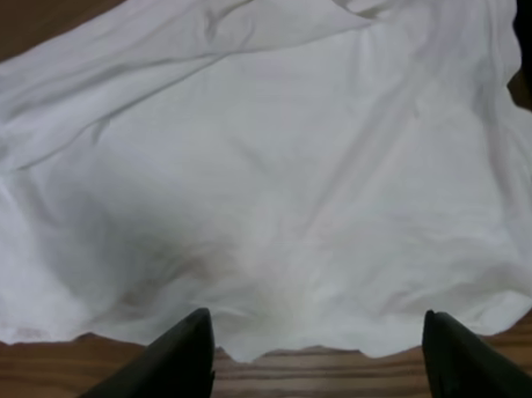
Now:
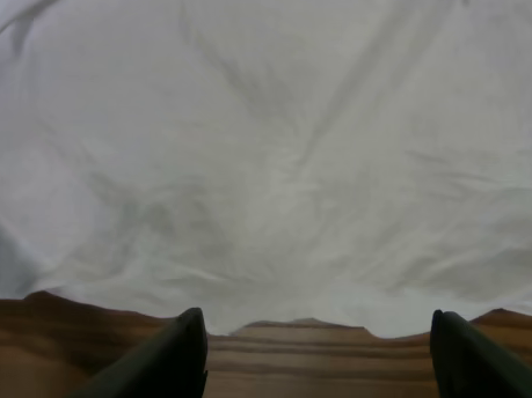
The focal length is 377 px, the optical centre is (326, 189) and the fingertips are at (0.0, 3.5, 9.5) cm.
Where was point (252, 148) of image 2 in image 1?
[269, 214]
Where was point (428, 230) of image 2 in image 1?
[401, 271]
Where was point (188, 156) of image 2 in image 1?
[220, 220]
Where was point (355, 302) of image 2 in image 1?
[351, 328]
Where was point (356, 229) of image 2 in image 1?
[349, 272]
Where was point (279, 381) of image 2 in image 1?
out of view
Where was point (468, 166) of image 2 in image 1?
[425, 223]
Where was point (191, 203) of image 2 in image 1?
[221, 256]
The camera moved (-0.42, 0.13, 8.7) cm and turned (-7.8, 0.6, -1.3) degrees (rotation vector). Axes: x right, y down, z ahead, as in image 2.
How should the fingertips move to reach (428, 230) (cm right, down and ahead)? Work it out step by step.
Match in image 1: (401, 271)
Lens distortion: small
With the camera's turn undone = (401, 271) rotated by (7.8, -0.6, 1.3) degrees = (394, 220)
Shift in x = 394 - 428 = -34 px
Pixels from centre = 394 - 326 = 68 px
Depth = (focal length × move right - pixels from centre × move ahead) / shift = (377 × (-0.42) - 68 × 8.7) / (-34) = (-158.34 - 591.6) / (-34) = -749.94 / (-34) = 22.1 cm
Right of the camera = (x - centre x) × depth / focal length = (428 - 326) × 22.1 / 377 = 6.0 cm
Down from the camera = (y - centre y) × depth / focal length = (230 - 189) × 22.1 / 377 = 2.4 cm
Offset = (right, down, depth) - fingertips = (6.0, 2.4, 22.1) - (0.0, 3.5, 9.5) = (6.0, -1.1, 12.6) cm
Between the fingers? no
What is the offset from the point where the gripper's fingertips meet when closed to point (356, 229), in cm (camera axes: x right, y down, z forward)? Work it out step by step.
Match in image 1: (349, 272)
Lens distortion: small
With the camera's turn undone = (349, 272) rotated by (7.8, -0.6, 1.3) degrees = (343, 220)
Shift in x = 343 - 356 = -13 px
Pixels from centre = 343 - 326 = 17 px
Depth = (focal length × move right - pixels from centre × move ahead) / shift = (377 × (-0.42) - 17 × 8.7) / (-13) = (-158.34 - 147.9) / (-13) = -306.24 / (-13) = 23.6 cm
Right of the camera = (x - centre x) × depth / focal length = (356 - 326) × 23.6 / 377 = 1.9 cm
Down from the camera = (y - centre y) × depth / focal length = (229 - 189) × 23.6 / 377 = 2.5 cm
Offset = (right, down, depth) - fingertips = (1.9, 2.5, 23.6) - (0.0, 3.5, 9.5) = (1.9, -1.0, 14.1) cm
Between the fingers? no
